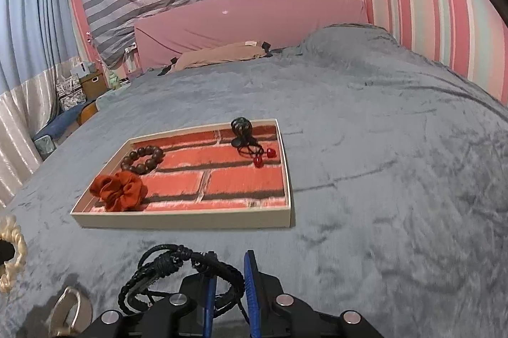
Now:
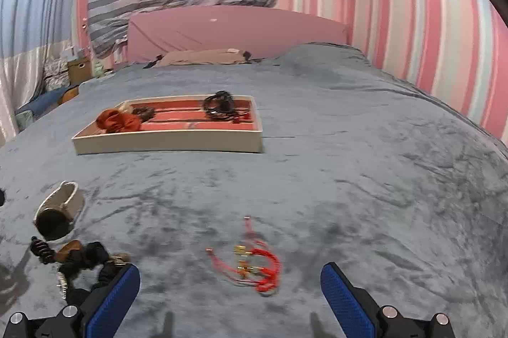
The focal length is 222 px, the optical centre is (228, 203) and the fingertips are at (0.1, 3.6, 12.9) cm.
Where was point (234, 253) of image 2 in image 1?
out of view
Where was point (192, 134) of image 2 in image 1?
[202, 216]
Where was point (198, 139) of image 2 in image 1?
[210, 219]
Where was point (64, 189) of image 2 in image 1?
[69, 297]
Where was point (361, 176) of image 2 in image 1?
[413, 254]
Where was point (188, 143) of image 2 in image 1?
[200, 222]
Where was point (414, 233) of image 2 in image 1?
[457, 330]
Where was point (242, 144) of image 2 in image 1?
[266, 221]
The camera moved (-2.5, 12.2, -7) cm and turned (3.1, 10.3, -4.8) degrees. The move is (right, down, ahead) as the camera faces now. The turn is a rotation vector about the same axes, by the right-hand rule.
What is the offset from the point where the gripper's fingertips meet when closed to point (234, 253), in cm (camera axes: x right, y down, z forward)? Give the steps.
Same point in image 1: out of view, so can't triangulate
Depth by eye ≈ 19.1 cm
Right of the camera = (x - centre x) * depth / focal length = (234 - 228) * 19.1 / 222 = 0.5 cm
Down from the camera = (y - centre y) * depth / focal length = (253 - 203) * 19.1 / 222 = 4.3 cm
Offset = (right, down, depth) - fingertips = (0.5, 4.3, 19.1) - (0.1, 3.6, 12.9) = (0.4, 0.7, 6.2) cm
Between the fingers? no
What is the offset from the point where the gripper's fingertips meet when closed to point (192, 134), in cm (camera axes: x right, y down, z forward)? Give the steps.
Same point in image 1: (202, 216)
Lens distortion: small
With the camera's turn undone = (202, 216) rotated by (-3.1, -10.3, 4.8) degrees = (158, 225)
Shift in y = 225 - 134 = 91 px
Pixels from centre = 225 - 203 = 22 px
Depth = (focal length * move down - pixels from centre * move ahead) / shift = (222 * 12.2 - 22 * (-7)) / 91 = (2708.4 - (-154)) / 91 = 2862.4 / 91 = 31.5 cm
Right of the camera ≈ -5.3 cm
Down from the camera ≈ -10.2 cm
Offset = (right, down, depth) - fingertips = (-5.3, -10.2, 31.5) - (0.1, 3.6, 12.9) = (-5.4, -13.8, 18.6) cm
Between the fingers? no
